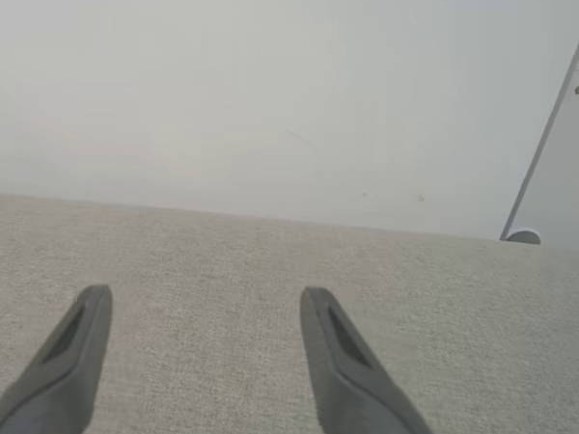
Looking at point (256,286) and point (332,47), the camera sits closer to point (256,286).
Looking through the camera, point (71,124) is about fifty centimetres away.
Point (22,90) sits forty-eight centimetres from the camera.
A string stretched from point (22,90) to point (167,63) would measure seventeen centimetres.
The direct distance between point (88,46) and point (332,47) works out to twenty-five centimetres.
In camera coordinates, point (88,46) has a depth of forty-seven centimetres.
